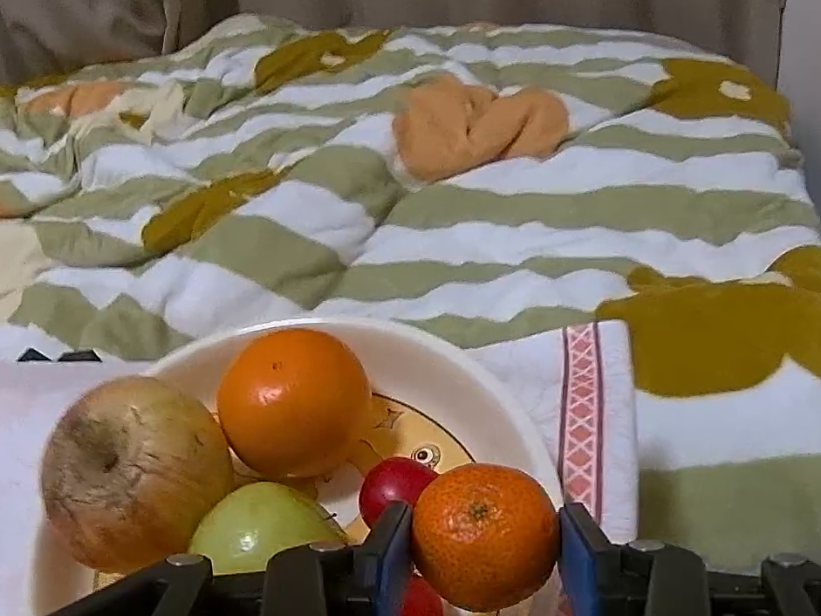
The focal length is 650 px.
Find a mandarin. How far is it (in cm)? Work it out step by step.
Position in the image: (295, 403)
Opposite edges: (249, 468), (338, 340)
Size in pixels = sqrt((338 - 249)^2 + (468 - 340)^2) = 156 px
True size ≈ 5.7 cm
Depth = focal length * true size / size in pixels = 650 * 5.7 / 156 = 23.8 cm
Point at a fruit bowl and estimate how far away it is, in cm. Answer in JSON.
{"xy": [445, 414], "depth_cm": 25.3}
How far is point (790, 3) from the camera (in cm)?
93.5
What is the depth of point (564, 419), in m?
0.271
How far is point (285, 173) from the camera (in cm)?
74.9
